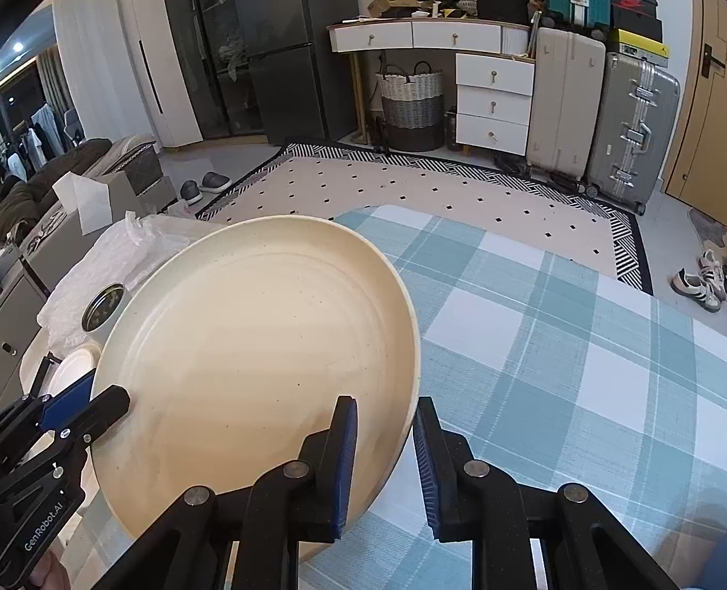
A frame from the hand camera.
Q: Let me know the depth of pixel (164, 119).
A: 255.1 cm
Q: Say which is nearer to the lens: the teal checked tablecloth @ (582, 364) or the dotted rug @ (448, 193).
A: the teal checked tablecloth
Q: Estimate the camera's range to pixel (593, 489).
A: 18.8 cm
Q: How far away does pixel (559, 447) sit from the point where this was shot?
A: 22.4 cm
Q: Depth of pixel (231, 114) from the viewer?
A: 232.4 cm
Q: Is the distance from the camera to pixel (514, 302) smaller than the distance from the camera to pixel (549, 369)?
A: no
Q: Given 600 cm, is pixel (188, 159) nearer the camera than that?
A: yes
